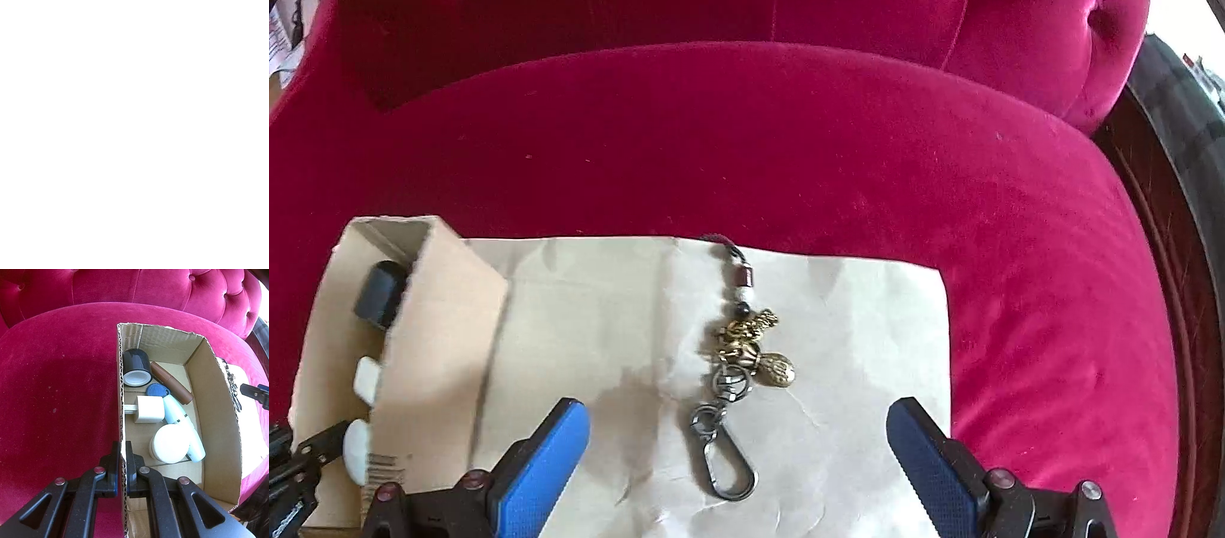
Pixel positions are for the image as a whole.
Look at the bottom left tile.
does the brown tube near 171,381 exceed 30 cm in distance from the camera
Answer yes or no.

No.

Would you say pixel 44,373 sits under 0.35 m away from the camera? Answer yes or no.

Yes.

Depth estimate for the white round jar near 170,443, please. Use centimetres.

About 11.2 cm.

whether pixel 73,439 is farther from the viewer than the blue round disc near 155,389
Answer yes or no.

No.

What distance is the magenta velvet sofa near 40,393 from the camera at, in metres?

About 0.143 m.

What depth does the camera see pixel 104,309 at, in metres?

About 0.245 m.

